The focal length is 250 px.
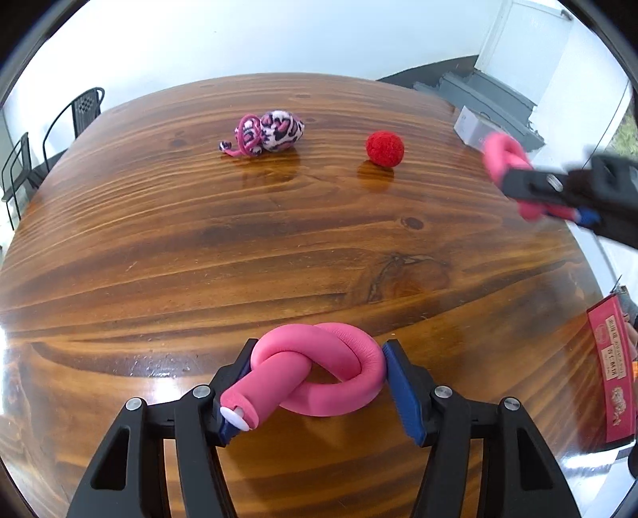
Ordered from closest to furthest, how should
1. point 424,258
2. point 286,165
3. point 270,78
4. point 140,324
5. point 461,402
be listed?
point 461,402 < point 140,324 < point 424,258 < point 286,165 < point 270,78

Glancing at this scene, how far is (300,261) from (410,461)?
145 mm

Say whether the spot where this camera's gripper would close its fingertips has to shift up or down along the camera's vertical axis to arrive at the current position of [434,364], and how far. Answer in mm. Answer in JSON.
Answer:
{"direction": "down", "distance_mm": 19}

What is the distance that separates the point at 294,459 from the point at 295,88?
51.4 centimetres

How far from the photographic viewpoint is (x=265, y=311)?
142mm

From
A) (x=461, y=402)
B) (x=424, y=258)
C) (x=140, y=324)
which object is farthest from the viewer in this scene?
(x=424, y=258)

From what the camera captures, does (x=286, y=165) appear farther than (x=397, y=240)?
Yes

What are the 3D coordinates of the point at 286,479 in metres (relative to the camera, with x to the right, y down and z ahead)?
(-0.019, 0.104, 0.096)

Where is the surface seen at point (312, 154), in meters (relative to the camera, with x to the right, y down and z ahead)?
(-0.011, -0.129, 0.230)

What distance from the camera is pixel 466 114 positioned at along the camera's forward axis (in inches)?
12.62

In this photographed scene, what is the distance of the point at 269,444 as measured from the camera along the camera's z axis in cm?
10.5

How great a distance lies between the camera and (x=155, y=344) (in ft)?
0.39

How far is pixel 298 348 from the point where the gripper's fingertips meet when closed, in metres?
0.04

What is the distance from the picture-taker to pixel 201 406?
2.45 inches

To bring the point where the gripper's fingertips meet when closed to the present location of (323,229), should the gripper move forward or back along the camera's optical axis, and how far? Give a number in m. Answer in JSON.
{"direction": "forward", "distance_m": 0.049}

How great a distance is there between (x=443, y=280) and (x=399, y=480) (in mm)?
143

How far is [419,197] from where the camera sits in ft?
0.72

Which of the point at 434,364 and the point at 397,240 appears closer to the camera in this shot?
the point at 434,364

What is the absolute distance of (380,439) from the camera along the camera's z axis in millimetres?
112

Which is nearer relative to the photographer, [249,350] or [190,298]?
[249,350]

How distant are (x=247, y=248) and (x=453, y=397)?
0.15 meters

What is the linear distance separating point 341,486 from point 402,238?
0.582 ft

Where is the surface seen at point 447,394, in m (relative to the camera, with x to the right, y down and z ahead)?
(0.041, 0.038, 0.068)

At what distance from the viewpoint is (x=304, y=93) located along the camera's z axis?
340 mm

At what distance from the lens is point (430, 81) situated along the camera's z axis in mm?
1286

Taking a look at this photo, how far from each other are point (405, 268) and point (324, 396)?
0.12 meters

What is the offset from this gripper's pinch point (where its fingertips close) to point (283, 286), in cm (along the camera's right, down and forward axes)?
(-2.5, -3.1, 2.1)
